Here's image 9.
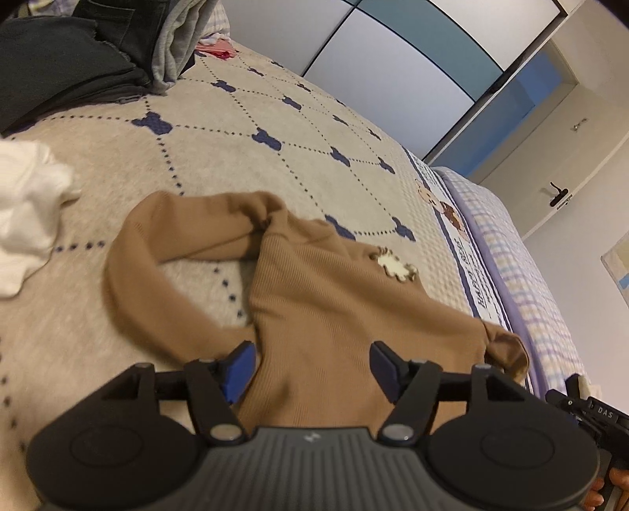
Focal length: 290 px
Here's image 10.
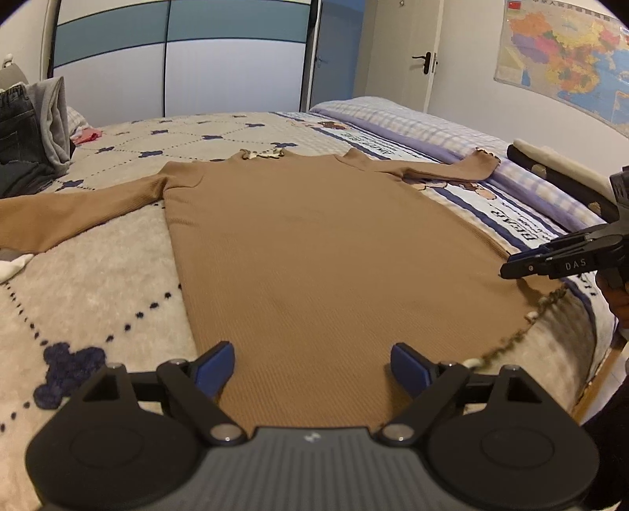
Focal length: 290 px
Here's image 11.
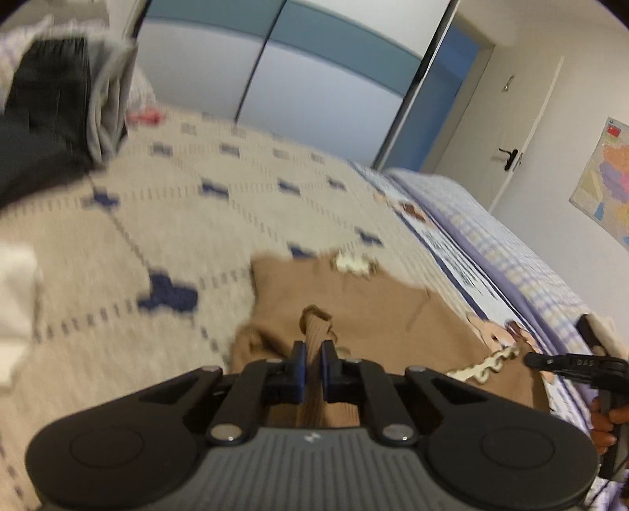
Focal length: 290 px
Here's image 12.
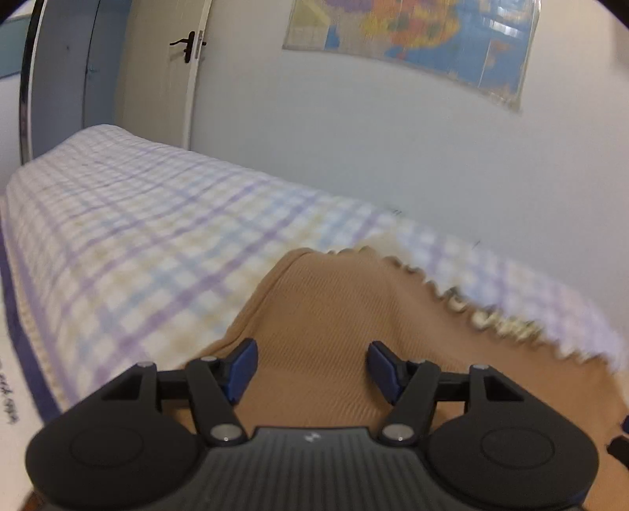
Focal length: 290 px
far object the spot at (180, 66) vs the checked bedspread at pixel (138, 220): spot at (180, 66)
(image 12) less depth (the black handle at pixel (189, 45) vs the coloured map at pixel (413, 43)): coloured map
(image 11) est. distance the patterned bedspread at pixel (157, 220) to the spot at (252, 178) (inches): 11.9
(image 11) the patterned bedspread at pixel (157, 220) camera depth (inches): 13.7
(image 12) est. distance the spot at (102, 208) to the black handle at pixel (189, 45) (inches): 51.3
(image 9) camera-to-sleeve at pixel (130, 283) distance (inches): 6.0
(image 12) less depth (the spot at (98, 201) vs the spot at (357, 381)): spot at (357, 381)
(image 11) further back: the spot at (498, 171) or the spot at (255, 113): spot at (498, 171)
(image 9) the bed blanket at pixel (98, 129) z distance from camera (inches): 10.2
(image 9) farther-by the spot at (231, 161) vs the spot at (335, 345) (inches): 4.0
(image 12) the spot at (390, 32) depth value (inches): 31.3
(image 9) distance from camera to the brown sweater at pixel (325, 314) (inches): 10.8
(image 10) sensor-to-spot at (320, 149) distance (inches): 24.6
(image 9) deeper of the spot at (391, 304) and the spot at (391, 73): spot at (391, 73)
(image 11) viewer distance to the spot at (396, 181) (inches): 50.4
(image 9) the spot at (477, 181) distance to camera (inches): 88.7
